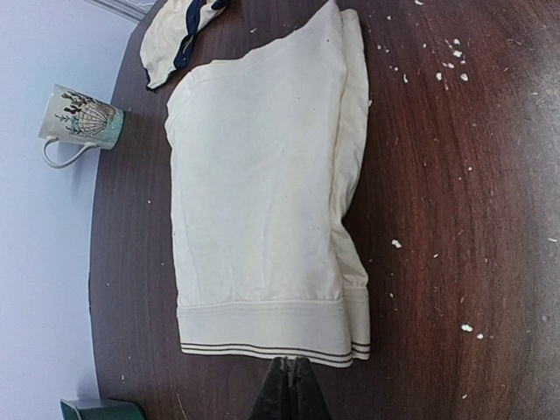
camera-to-point at (401, 78) distance: 136 mm.
the point at (133, 228) camera depth: 325 mm.
dist the point at (92, 346) to the point at (278, 89): 552 mm.
camera-to-point at (155, 213) distance: 287 mm.
depth of the point at (460, 305): 107 mm.
measured distance the point at (378, 135) to the point at (155, 213): 238 mm.
